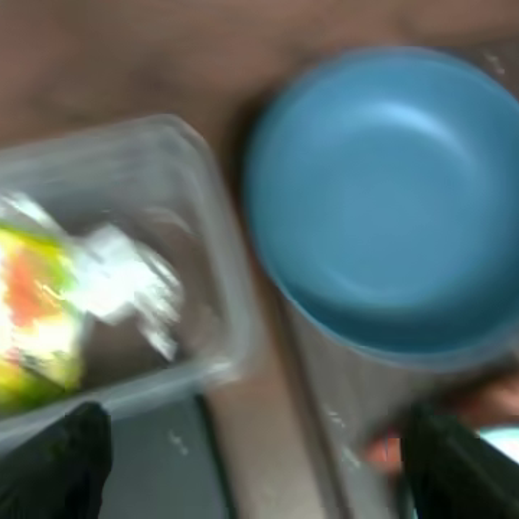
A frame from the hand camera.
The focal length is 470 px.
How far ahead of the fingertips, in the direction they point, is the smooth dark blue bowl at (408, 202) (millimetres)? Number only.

253

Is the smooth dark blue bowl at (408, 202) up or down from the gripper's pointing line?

down

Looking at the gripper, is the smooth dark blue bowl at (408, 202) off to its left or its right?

right

